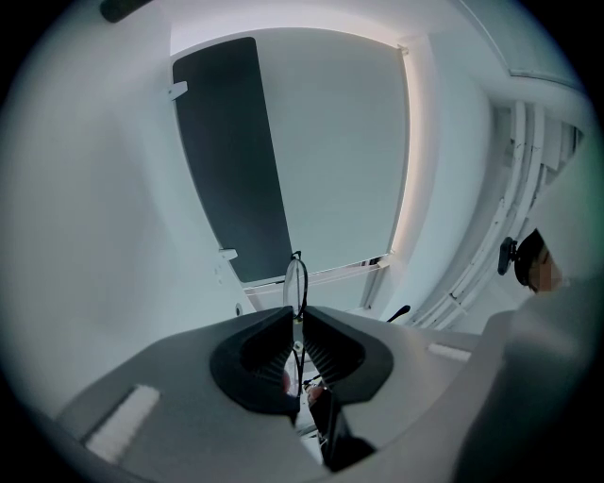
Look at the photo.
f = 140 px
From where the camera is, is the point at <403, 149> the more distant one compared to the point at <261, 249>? Yes.
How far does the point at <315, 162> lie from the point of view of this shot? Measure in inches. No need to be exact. 22 inches.
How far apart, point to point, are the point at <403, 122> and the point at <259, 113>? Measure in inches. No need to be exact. 28 inches.
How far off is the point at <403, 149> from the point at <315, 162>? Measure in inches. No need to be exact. 19 inches.
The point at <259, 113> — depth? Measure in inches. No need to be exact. 11 inches.
